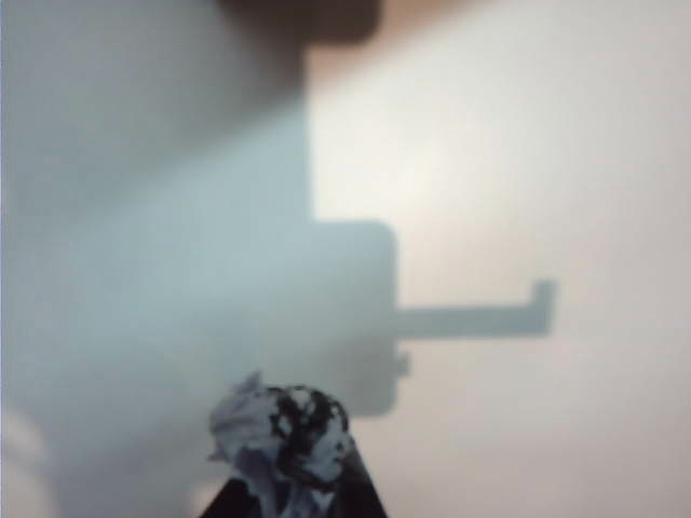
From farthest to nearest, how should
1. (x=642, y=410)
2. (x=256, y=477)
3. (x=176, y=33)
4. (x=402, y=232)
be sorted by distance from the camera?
(x=642, y=410) → (x=402, y=232) → (x=176, y=33) → (x=256, y=477)

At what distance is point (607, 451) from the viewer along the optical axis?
0.558 ft

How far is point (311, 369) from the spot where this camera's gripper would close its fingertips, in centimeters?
6.1

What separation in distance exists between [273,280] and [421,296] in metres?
0.045

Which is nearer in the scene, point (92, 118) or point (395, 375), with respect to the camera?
point (92, 118)

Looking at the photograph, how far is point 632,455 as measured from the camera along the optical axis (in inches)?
6.74

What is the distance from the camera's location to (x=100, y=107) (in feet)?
0.412

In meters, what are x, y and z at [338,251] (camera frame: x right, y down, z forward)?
(-0.005, -0.002, 0.142)

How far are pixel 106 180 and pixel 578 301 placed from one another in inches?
5.53

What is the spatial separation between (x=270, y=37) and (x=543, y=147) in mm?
77

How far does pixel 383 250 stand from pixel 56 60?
0.317 feet

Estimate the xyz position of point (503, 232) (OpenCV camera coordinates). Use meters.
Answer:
(0.043, -0.008, 0.142)

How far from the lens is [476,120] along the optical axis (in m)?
0.130

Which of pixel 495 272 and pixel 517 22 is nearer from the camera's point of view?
pixel 517 22

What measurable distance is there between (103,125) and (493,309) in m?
0.121

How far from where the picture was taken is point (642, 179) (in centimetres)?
13.7

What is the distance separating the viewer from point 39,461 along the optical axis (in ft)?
0.537

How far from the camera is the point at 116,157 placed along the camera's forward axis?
0.427ft

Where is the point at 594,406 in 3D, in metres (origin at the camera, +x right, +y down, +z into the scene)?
(0.080, 0.049, 0.164)

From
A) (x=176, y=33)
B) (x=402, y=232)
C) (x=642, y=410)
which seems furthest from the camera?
(x=642, y=410)

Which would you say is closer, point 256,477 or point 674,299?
point 256,477

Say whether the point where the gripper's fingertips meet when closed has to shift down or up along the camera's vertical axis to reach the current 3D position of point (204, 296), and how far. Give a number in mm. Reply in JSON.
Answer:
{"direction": "up", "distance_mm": 27}

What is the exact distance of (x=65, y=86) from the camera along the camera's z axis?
0.405ft

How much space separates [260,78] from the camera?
124mm

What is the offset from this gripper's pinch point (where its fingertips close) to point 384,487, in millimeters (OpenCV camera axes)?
(20, 41, 77)

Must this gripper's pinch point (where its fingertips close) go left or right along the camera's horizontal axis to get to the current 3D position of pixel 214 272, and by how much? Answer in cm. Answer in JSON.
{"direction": "left", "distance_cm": 3.2}
